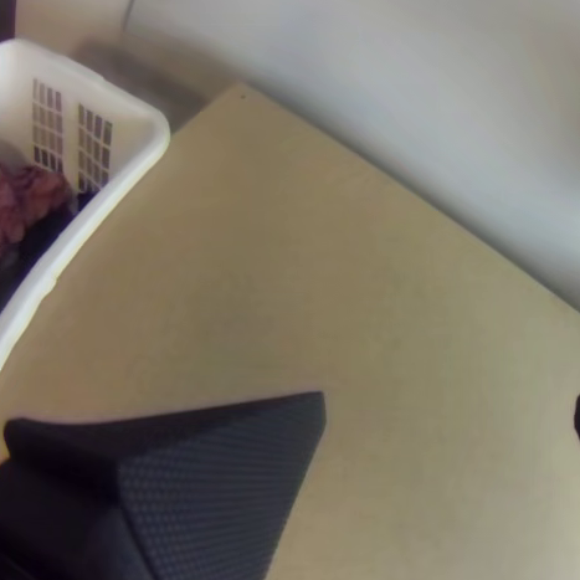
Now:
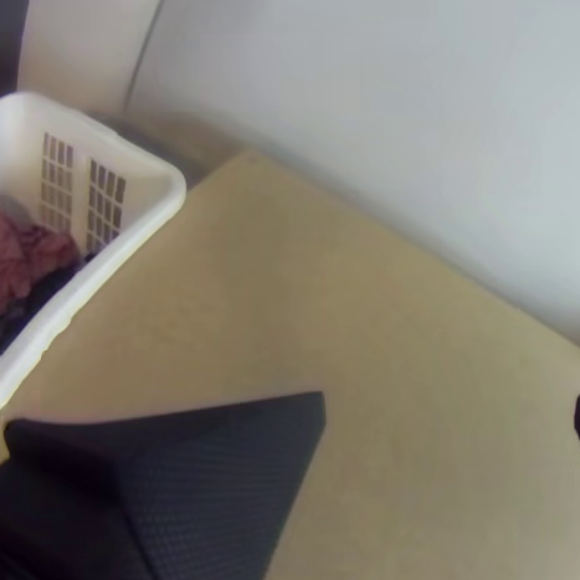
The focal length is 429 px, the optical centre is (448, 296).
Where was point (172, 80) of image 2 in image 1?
[167, 8]
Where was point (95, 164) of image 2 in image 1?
[82, 108]
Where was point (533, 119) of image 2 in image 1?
[539, 65]
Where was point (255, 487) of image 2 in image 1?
on the gripper
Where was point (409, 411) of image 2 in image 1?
[379, 362]
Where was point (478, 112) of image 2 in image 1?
[482, 52]
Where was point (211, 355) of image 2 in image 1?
[190, 308]
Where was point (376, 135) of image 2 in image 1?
[374, 68]
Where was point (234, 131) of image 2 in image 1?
[230, 58]
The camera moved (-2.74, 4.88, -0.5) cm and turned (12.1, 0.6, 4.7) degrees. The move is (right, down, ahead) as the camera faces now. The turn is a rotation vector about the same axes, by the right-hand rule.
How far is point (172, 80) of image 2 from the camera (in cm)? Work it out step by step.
In image 1: (167, 8)
Lens distortion: too large to triangulate
Depth ≈ 60.1 cm
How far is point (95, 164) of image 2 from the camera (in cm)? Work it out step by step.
In image 1: (82, 108)
Lens distortion: too large to triangulate
Depth ≈ 39.5 cm
